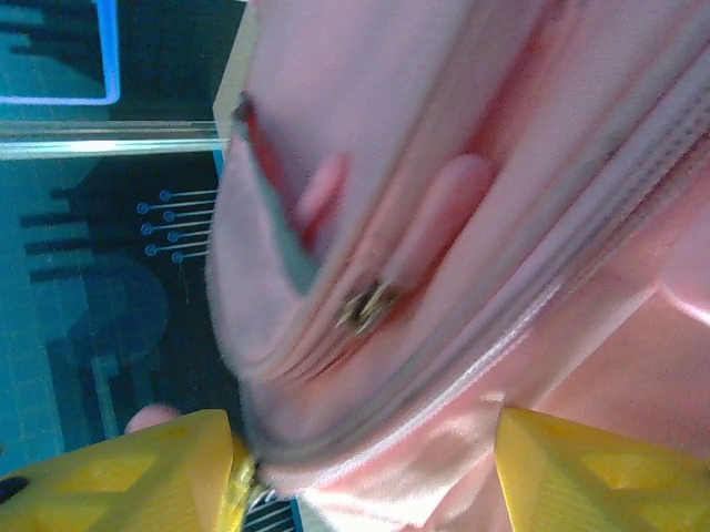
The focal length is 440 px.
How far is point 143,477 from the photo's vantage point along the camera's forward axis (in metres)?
0.064

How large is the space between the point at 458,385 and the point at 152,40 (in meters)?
0.616

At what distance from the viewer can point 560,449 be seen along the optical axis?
7.0 centimetres

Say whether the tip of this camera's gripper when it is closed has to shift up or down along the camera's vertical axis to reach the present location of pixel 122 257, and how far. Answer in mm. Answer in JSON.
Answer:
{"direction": "up", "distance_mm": 56}

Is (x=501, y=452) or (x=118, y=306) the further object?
(x=118, y=306)

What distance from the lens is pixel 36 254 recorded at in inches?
25.69

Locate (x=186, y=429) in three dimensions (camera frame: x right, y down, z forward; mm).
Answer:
(-32, 30, 80)

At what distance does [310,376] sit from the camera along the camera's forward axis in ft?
0.376

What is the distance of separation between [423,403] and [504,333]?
22 millimetres

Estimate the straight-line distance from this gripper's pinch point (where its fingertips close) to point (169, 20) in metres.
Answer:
0.580

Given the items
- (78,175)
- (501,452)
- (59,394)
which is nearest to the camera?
(501,452)

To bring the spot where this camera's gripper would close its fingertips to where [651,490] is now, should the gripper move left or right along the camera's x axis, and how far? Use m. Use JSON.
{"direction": "right", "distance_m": 0.039}

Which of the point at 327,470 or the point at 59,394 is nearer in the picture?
the point at 327,470

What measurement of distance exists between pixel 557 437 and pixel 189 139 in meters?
0.797

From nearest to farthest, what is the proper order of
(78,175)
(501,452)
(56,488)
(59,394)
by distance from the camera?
(56,488)
(501,452)
(59,394)
(78,175)

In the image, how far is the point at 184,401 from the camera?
712mm

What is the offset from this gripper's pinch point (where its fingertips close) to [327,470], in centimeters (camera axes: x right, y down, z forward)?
(-0.8, 1.2, 0.7)

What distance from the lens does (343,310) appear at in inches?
4.07

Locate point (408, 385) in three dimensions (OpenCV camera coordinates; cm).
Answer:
(1.1, 2.3, 8.9)

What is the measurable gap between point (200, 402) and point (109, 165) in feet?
1.391

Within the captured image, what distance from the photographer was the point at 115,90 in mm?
620

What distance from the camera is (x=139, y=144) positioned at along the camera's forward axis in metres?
0.717

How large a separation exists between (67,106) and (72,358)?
375 mm

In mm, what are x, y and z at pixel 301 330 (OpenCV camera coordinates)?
(-14, 15, 108)

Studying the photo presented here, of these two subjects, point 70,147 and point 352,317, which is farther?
point 70,147

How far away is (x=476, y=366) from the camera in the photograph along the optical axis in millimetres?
82

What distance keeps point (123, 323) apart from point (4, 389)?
0.566 ft
